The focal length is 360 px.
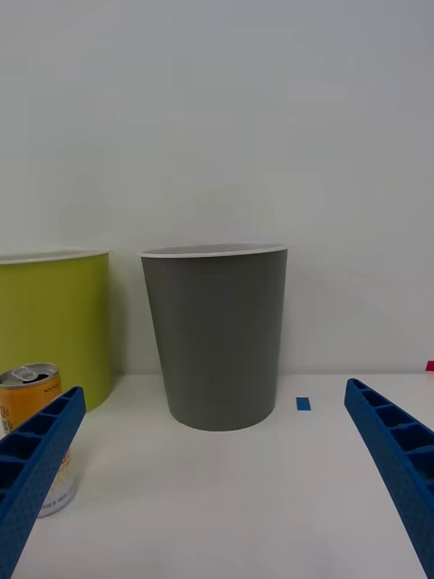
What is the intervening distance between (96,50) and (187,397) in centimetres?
52.5

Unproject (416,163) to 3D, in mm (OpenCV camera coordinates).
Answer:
(301, -191, 528)

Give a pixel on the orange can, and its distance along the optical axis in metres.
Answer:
[31,398], 0.306 metres

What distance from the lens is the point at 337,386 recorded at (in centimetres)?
56.1

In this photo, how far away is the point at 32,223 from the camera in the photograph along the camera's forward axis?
1.974 ft

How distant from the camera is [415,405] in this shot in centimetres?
49.2

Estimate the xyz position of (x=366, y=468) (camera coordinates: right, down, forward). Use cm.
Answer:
(16.0, 18.9, 37.3)

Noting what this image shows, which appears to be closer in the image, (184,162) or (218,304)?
(218,304)

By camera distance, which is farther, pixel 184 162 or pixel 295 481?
pixel 184 162

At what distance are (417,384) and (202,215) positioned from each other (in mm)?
434

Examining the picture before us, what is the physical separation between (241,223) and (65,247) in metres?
0.305

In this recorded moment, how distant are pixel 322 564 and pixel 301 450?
0.142m

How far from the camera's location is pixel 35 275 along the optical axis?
0.432 m

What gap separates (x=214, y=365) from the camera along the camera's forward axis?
1.414 feet

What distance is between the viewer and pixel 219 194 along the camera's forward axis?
1.861 ft

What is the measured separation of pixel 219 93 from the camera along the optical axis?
530 millimetres

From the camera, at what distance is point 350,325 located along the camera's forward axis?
59.6 cm

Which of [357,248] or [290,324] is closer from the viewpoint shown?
[357,248]
